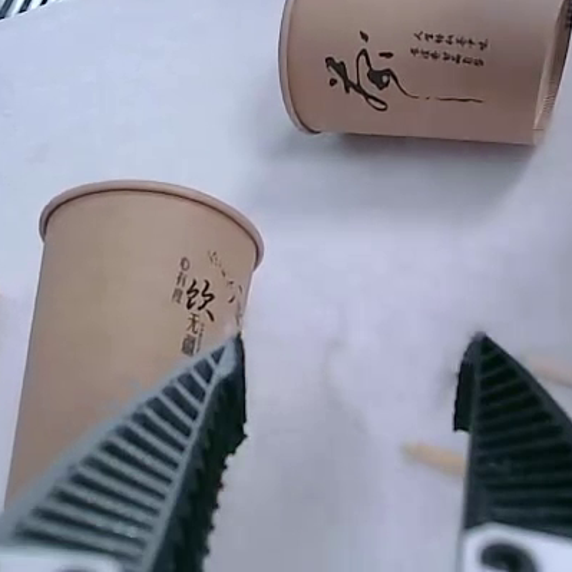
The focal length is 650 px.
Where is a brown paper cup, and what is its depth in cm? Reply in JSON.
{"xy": [402, 45], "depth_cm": 21.6}
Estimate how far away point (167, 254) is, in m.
0.175
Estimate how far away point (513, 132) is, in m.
0.225
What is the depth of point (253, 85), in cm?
33.9
